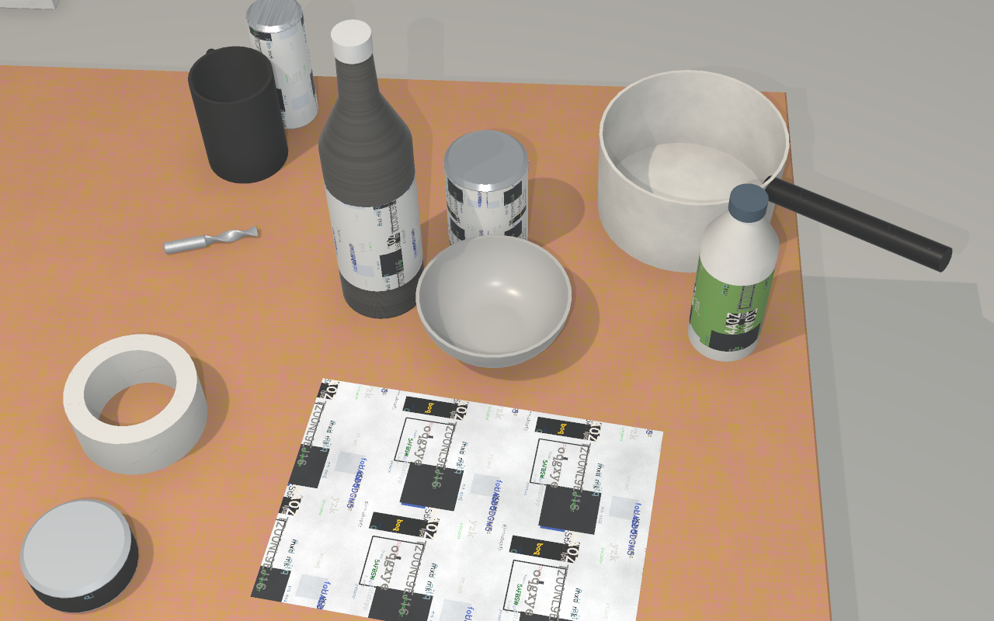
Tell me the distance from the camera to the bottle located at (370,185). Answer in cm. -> Roughly 110 centimeters.
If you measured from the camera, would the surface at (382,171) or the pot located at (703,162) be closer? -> The surface at (382,171).
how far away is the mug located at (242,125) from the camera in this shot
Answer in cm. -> Roughly 128 centimeters.
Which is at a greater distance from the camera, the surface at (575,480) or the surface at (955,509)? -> The surface at (955,509).
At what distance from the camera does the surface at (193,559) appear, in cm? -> Roughly 109 centimeters.
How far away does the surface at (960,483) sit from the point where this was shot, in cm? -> Roughly 194 centimeters.
